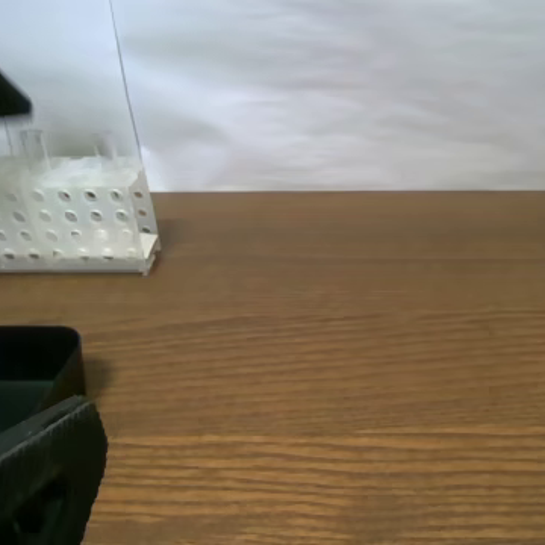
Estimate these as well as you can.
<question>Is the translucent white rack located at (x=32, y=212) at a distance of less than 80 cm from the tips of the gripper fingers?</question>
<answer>yep</answer>
